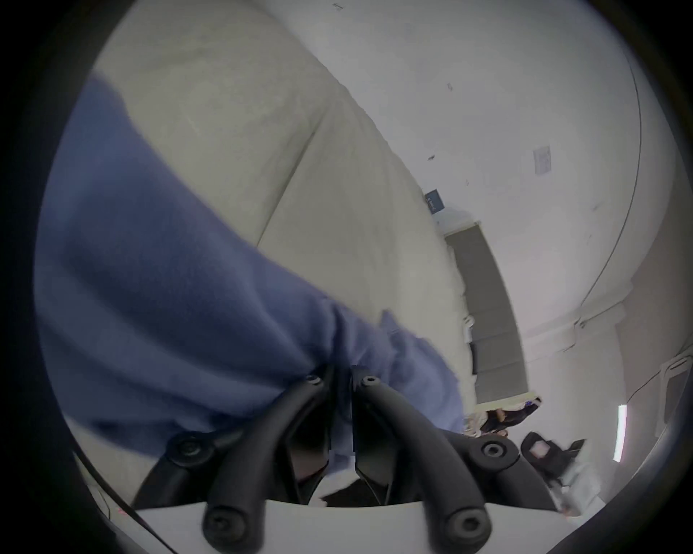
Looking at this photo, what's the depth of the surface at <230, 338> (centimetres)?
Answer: Roughly 8.3 centimeters.
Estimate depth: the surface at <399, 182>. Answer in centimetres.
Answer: Roughly 57.3 centimeters.
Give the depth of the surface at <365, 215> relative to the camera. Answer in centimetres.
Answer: Maybe 26.5 centimeters.
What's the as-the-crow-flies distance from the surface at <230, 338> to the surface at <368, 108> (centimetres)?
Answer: My estimate is 113.9 centimeters.
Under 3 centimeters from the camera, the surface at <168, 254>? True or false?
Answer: false
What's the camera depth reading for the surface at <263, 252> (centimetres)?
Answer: I'd estimate 11.8 centimeters.
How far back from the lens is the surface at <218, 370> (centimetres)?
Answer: I'd estimate 7.6 centimeters.
